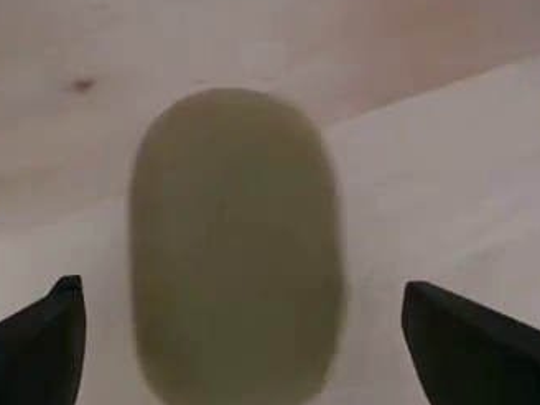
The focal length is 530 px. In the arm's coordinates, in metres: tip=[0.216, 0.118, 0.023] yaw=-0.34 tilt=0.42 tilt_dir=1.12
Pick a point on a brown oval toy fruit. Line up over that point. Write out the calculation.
Brown oval toy fruit: pixel (234, 249)
Spot straight below the gripper: (225, 287)
Error right in the picture: about 0.003 m
Error up in the picture: about 0.010 m
Picture right, in the arm's axes = (cos(yaw), sin(yaw)) = (cos(-0.34), sin(-0.34)) = (0.943, -0.333)
Picture up, in the arm's axes = (-sin(yaw), cos(yaw)) = (0.333, 0.943)
Move = error right * picture right + error up * picture up = 0.003 * (0.943, -0.333) + 0.010 * (0.333, 0.943) = (0.006, 0.008) m
Goal = tip + move = (0.216, 0.118) + (0.006, 0.008) = (0.222, 0.126) m
Length of the move = sqrt(0.006^2 + 0.008^2) = 0.010 m
Lined up before the move (within 0.02 m)? 0.010 < 0.02, so yes
